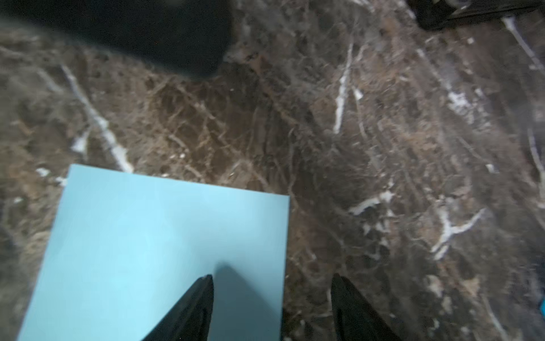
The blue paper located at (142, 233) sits 7 centimetres from the gripper's fingertips.
